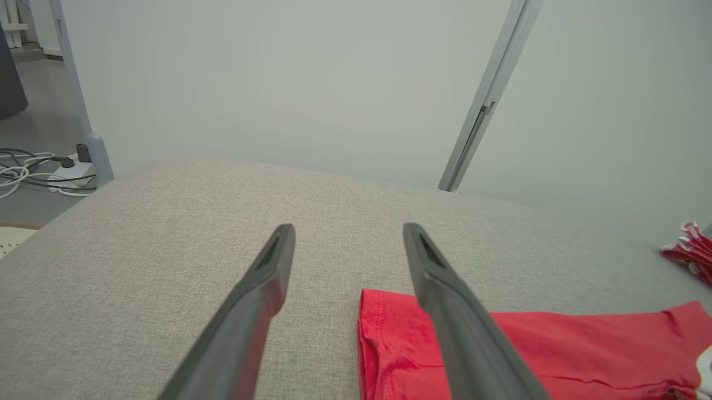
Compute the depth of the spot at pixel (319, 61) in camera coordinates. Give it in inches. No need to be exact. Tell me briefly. Seen from the camera, the spot at pixel (319, 61) lies at a depth of 24 in.
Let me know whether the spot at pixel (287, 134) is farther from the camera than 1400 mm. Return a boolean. false
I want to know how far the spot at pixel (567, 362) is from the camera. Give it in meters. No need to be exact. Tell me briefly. Measured from the camera, the spot at pixel (567, 362) is 0.21 m away.
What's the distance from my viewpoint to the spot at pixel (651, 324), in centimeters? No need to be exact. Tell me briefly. The camera is separated from the spot at pixel (651, 324) by 27 cm.
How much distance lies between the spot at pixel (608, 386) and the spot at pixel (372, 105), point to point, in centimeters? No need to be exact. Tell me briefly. Straight-line distance, the spot at pixel (608, 386) to the spot at pixel (372, 105): 64 cm.
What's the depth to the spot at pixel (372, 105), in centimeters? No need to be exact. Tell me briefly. The distance from the camera to the spot at pixel (372, 105) is 68 cm.
